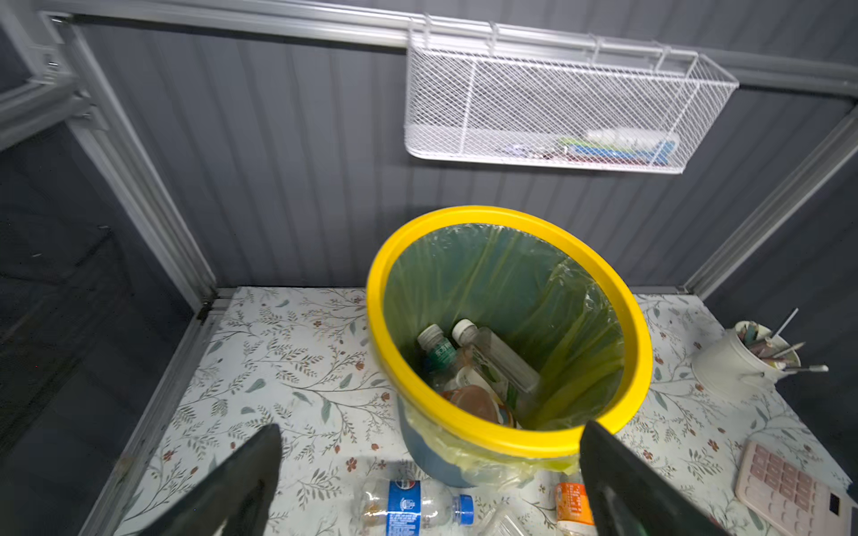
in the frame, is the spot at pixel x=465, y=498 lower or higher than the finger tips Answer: lower
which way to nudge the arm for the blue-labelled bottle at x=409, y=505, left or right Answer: left
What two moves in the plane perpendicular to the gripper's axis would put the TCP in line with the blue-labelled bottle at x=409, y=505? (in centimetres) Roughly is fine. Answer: 2 to the left, 33 down
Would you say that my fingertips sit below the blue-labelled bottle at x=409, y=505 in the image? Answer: no
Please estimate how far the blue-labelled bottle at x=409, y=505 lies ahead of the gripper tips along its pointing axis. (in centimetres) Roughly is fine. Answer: 15
